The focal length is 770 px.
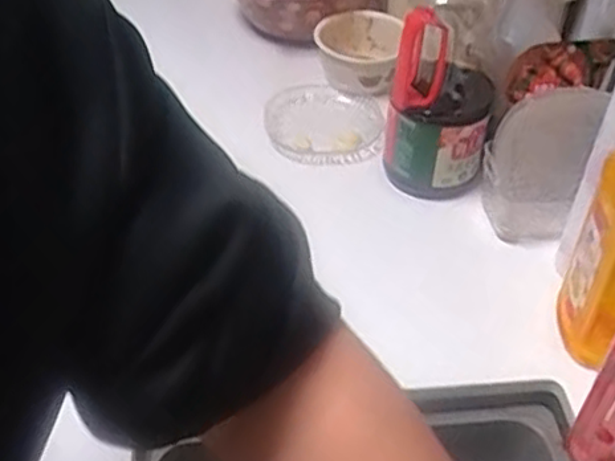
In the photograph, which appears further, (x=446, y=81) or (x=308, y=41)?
(x=308, y=41)

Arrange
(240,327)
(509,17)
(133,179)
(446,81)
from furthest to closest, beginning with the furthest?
1. (509,17)
2. (446,81)
3. (240,327)
4. (133,179)

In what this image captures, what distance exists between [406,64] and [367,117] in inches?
6.89

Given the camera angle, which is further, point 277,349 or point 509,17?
point 509,17

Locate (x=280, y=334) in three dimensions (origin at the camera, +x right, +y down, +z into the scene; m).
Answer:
(-0.011, 0.041, 0.303)

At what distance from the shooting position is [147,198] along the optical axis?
264 mm

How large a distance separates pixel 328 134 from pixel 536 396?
388 mm

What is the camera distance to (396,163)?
31.72 inches

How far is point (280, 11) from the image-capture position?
3.252ft

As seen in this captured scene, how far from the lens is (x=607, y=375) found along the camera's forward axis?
517 mm

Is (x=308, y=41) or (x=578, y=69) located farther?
(x=308, y=41)

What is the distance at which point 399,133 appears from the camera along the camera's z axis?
30.67 inches

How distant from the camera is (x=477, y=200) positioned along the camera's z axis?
77.6 cm

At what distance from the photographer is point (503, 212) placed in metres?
0.75

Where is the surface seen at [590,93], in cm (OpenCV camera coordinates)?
(26.6, -12.9, 72.7)

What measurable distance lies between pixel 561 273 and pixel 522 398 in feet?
0.45

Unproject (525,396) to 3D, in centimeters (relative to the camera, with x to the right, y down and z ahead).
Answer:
(18.5, 14.1, 65.6)

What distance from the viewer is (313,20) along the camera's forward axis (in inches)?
38.51

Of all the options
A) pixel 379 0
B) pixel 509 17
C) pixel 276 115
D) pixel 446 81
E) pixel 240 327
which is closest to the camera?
pixel 240 327

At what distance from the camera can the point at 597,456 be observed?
1.825 feet

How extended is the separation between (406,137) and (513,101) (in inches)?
4.27

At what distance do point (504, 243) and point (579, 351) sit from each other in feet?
0.47

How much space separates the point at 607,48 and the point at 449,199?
0.21 m
